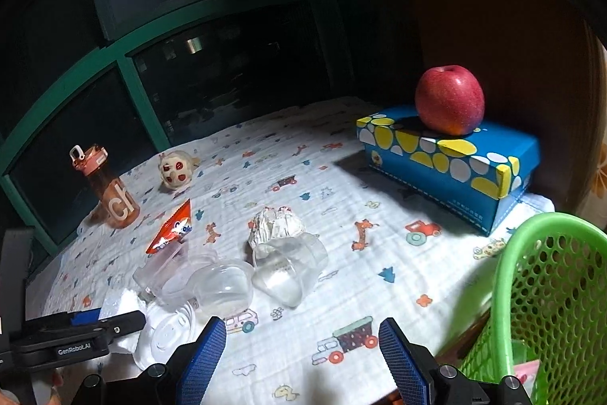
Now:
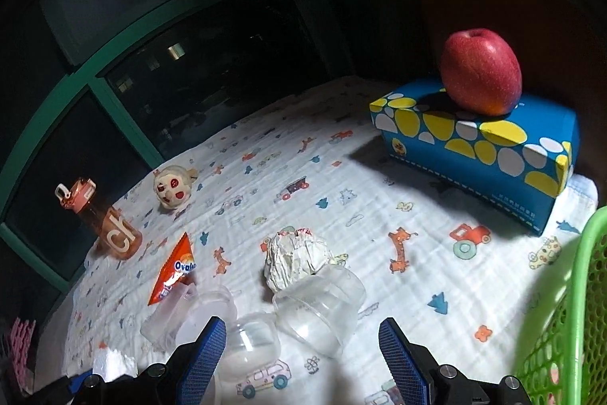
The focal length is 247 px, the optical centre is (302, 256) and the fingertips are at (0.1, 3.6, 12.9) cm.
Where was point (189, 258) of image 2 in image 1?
[187, 221]
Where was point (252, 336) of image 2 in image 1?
[230, 281]
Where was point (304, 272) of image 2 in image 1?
[281, 237]
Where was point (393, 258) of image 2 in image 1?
[355, 240]
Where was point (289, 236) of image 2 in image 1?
[273, 210]
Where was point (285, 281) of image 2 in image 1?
[265, 242]
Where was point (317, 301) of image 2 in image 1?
[288, 266]
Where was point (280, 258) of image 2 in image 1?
[264, 224]
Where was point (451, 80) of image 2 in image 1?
[420, 104]
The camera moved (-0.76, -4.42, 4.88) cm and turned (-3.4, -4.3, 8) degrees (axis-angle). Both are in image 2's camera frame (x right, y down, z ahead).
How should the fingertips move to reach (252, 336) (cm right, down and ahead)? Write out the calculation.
Match in image 1: (230, 281)
Lens distortion: small
Without the rotation = (230, 281) rotated by (3.4, 4.3, -8) degrees = (253, 274)
Disparity in y = 274 - 336 = -62 px
Pixels from centre = 274 - 256 = 18 px
Depth = (focal length · move down - pixels from centre · move ahead) / disparity = (247 · (-4.42) - 18 · 4.88) / (-62) = (-1091.74 - 87.84) / (-62) = -1179.58 / (-62) = 19.0 cm
Right of the camera ≈ -4.0 cm
Down from the camera ≈ 6.5 cm
Offset = (right, down, depth) - fingertips = (-4.0, 6.5, 19.0) - (0.1, 3.6, 12.9) = (-4.1, 2.9, 6.1) cm
Between the fingers? no
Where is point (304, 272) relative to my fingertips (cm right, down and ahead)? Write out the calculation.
Match in image 1: (281, 237)
Lens distortion: small
Without the rotation = (281, 237) rotated by (3.4, 4.3, -8) degrees = (296, 224)
Disparity in y = 224 - 272 = -48 px
Pixels from centre = 224 - 256 = -32 px
Depth = (focal length · move down - pixels from centre · move ahead) / disparity = (247 · (-4.42) - (-32) · 4.88) / (-48) = (-1091.74 - (-156.16)) / (-48) = -935.58 / (-48) = 19.5 cm
Right of the camera = (x - centre x) · depth / focal length = (304 - 302) · 19.5 / 247 = 0.2 cm
Down from the camera = (y - centre y) · depth / focal length = (272 - 256) · 19.5 / 247 = 1.3 cm
Offset = (right, down, depth) - fingertips = (0.2, 1.3, 19.5) - (0.1, 3.6, 12.9) = (0.1, -2.3, 6.6) cm
Between the fingers? no
